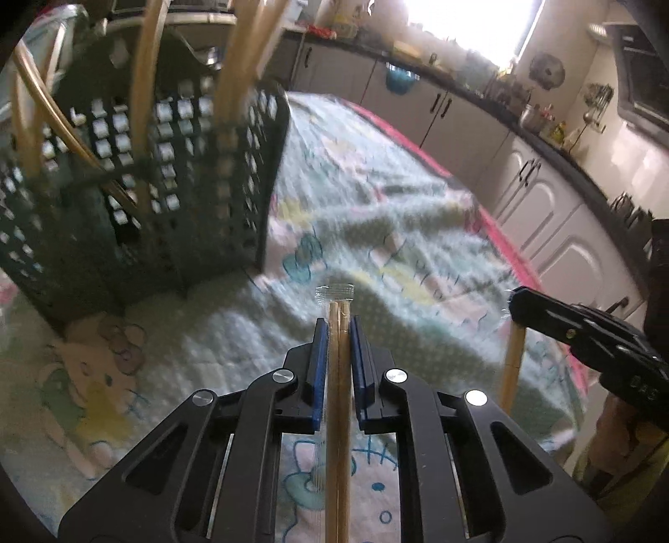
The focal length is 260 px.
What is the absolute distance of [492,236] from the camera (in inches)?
12.66

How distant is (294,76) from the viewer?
116.4cm

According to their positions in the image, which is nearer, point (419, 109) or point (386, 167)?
point (386, 167)

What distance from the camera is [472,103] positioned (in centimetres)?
100.7

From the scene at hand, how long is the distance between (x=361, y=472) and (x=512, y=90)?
206.1 cm

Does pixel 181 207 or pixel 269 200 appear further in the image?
pixel 269 200

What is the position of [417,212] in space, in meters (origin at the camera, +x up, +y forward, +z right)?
(0.063, 0.264, 0.090)

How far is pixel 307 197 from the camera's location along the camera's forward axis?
9.58 inches

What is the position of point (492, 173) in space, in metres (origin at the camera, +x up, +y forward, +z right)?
(0.531, 1.149, 0.862)

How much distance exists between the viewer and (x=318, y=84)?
46.52 inches

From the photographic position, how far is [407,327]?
0.184m

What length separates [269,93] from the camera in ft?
0.346

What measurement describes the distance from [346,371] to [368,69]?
147.7cm

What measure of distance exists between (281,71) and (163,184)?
1.555 metres

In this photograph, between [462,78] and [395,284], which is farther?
[462,78]

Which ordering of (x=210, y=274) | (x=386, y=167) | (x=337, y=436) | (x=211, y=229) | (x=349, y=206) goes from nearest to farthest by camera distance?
(x=337, y=436) < (x=211, y=229) < (x=210, y=274) < (x=349, y=206) < (x=386, y=167)

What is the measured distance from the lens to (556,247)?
581 millimetres

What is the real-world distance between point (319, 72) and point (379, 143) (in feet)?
3.789

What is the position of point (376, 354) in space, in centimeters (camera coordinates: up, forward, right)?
(-3.1, 9.2, 1.6)

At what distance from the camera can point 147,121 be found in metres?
0.094

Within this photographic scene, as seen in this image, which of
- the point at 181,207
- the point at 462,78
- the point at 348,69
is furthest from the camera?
the point at 462,78

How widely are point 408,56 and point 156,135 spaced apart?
5.695 feet

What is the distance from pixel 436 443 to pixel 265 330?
12.2 cm
